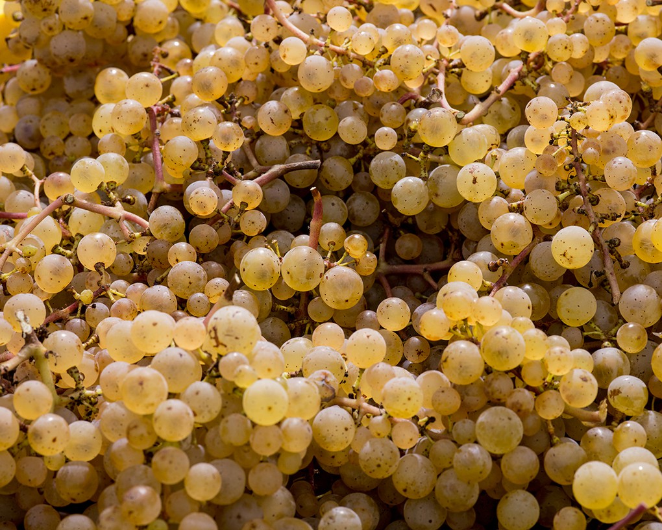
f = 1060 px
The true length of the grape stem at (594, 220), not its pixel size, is 2.2 inches.
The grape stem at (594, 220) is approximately 0.1 inches in width.
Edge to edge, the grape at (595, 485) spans 0.5 inches.
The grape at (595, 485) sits 11.2 inches from the camera.
